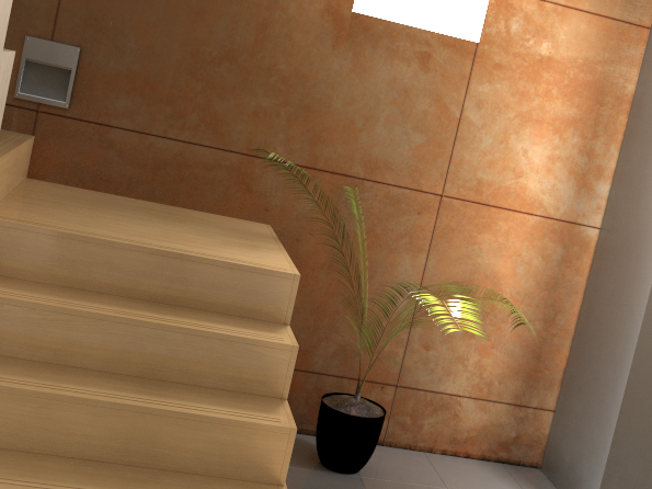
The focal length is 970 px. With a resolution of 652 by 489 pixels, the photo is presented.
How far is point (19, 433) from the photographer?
281 cm

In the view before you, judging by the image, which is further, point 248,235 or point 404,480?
point 404,480

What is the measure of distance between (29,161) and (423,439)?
2.19m

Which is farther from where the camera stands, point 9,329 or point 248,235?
point 248,235

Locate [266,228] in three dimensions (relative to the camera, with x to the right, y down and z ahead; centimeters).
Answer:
(-25, -7, 422)

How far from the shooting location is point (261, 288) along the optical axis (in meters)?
3.36

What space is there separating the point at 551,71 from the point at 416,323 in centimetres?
133

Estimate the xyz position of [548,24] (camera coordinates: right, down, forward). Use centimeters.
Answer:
(102, -101, 437)

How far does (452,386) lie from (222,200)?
140 centimetres

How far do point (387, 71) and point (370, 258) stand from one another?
85cm

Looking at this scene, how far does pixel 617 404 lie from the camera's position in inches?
164

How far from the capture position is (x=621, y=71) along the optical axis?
14.7 feet

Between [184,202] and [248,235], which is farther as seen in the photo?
[184,202]

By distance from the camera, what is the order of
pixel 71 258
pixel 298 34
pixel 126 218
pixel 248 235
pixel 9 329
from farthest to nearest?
pixel 298 34 > pixel 248 235 > pixel 126 218 > pixel 71 258 > pixel 9 329

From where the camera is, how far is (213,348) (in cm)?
311

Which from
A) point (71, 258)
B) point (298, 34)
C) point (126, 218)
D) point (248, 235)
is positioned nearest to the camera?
point (71, 258)

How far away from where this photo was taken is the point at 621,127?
452cm

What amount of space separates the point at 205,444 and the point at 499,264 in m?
2.07

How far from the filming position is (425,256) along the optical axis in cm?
448

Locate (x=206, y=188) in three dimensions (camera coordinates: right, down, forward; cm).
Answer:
(-52, -25, 426)

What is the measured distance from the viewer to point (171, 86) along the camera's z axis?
4155 millimetres

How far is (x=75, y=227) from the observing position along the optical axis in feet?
10.9

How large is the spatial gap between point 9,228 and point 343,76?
169 centimetres
